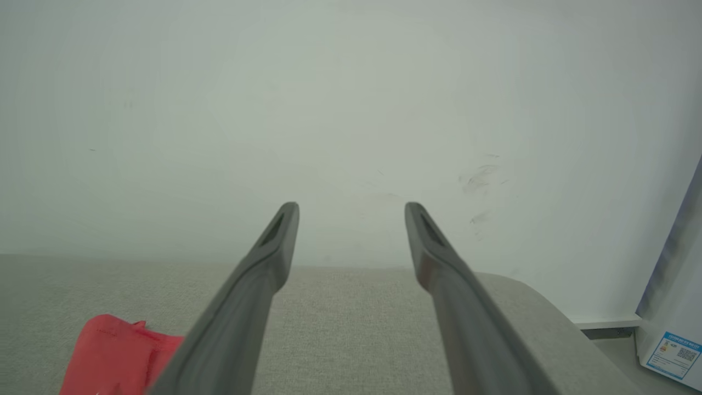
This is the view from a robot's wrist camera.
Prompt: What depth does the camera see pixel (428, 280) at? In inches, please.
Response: 3.3 in

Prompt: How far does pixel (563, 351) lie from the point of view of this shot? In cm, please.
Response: 29.3 cm

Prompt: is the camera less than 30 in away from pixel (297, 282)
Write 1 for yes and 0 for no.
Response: 1

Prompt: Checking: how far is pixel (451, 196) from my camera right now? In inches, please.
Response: 23.3 in

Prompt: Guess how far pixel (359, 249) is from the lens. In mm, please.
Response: 631 mm

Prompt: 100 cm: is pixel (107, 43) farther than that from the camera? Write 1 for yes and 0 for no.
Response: 0

